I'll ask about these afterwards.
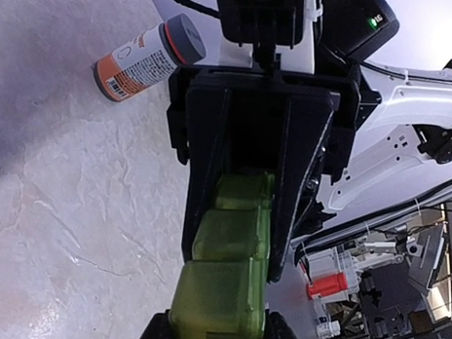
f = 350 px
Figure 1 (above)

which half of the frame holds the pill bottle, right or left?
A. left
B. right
A. left
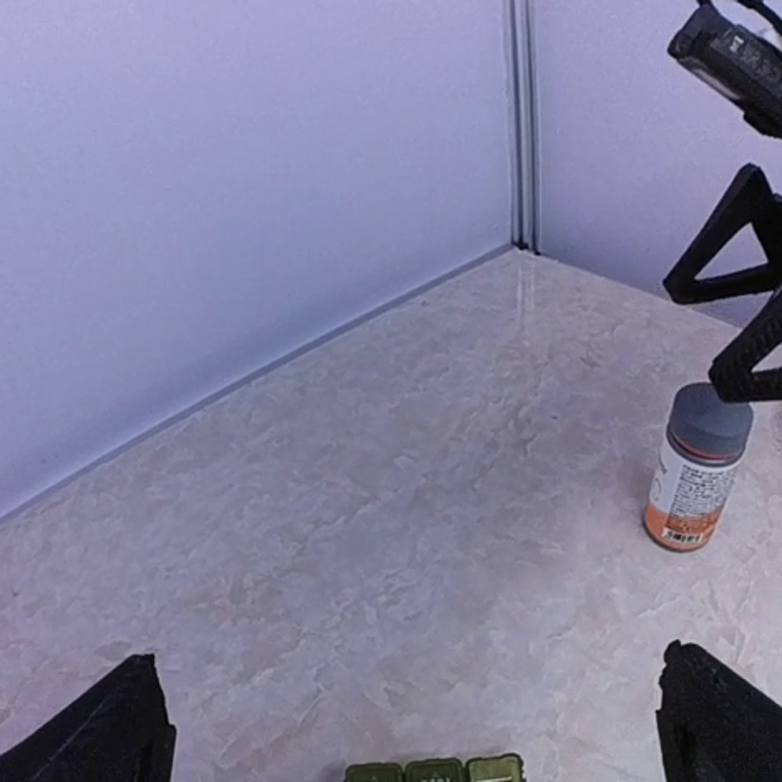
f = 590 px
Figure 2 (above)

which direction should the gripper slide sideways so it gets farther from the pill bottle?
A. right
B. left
B. left
